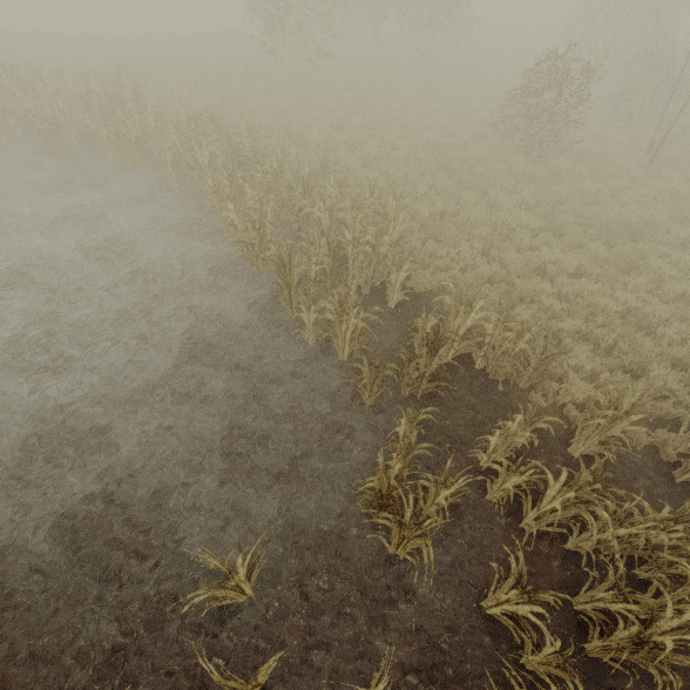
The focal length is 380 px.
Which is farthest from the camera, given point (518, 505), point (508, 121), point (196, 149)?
point (508, 121)

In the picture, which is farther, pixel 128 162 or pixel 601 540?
pixel 128 162

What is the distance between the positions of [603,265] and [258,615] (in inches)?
436

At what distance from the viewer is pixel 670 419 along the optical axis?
6.93 metres

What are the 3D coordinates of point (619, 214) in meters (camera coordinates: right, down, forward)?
(8.20, -3.89, 11.34)

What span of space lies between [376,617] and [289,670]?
46.5 inches

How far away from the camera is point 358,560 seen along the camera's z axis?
516 cm

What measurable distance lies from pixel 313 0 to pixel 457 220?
15.3 metres

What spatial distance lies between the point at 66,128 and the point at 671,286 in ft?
59.5

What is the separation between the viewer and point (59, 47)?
19965 millimetres

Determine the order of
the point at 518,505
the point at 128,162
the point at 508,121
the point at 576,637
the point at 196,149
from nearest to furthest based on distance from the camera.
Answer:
the point at 576,637 → the point at 518,505 → the point at 196,149 → the point at 128,162 → the point at 508,121

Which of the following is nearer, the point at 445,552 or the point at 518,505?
the point at 445,552

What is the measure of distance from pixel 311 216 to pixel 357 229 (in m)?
1.92

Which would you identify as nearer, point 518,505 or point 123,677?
point 123,677

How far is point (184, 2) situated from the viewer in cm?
3426

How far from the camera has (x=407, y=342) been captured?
792 cm

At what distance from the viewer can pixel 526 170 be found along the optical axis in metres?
12.4

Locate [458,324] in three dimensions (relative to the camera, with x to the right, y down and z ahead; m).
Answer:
(2.05, -0.36, 6.81)

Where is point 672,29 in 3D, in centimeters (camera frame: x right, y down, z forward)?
(1722, -1651, 2017)

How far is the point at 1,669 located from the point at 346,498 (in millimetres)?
4488

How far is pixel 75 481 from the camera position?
5.73 metres

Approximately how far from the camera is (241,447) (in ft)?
20.4

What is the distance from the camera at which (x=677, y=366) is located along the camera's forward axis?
7791 mm
